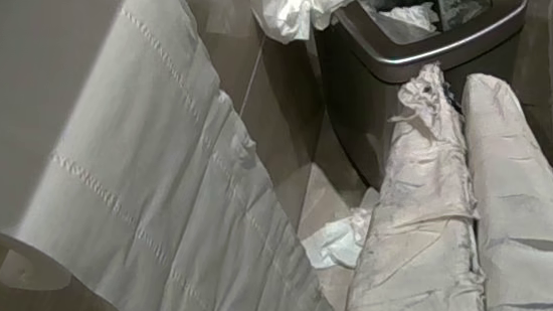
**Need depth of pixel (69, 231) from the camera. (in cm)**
19.1

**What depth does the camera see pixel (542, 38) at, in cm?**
95.0

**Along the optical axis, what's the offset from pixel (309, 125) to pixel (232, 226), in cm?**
-54.7

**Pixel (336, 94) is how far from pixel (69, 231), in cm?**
56.2

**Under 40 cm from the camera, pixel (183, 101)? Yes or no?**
yes

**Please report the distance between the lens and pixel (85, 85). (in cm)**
19.9

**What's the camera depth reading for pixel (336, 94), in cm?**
73.3

